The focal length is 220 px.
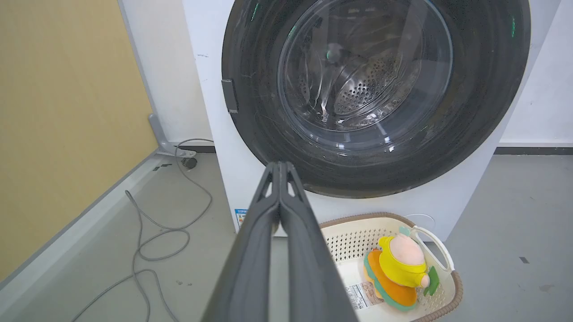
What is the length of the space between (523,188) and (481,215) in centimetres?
28.2

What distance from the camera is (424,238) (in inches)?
23.98

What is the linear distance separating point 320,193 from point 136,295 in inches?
22.16

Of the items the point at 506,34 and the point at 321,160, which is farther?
the point at 321,160

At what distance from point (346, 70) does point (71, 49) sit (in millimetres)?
858

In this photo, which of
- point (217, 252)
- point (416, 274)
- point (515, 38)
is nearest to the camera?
point (515, 38)

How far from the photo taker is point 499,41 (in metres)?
0.312

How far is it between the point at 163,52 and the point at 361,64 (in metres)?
0.883

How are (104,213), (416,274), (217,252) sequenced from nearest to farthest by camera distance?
(416,274) < (217,252) < (104,213)

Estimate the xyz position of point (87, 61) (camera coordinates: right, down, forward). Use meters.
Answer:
(-0.679, -0.326, 0.726)

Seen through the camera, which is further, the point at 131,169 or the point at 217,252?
the point at 131,169

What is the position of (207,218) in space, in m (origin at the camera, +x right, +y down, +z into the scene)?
(-0.276, 0.231, 0.790)

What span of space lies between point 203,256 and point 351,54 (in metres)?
0.672

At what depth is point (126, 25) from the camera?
865mm

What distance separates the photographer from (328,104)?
475mm

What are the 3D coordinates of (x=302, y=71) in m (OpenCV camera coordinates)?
(0.036, -0.167, 0.436)

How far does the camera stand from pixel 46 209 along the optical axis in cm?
63.1

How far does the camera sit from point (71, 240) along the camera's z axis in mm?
710

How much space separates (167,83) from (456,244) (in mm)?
1268

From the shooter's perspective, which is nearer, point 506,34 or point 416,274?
point 506,34

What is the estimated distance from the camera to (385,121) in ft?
1.567

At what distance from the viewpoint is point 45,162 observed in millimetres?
624

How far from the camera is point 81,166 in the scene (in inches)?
28.92
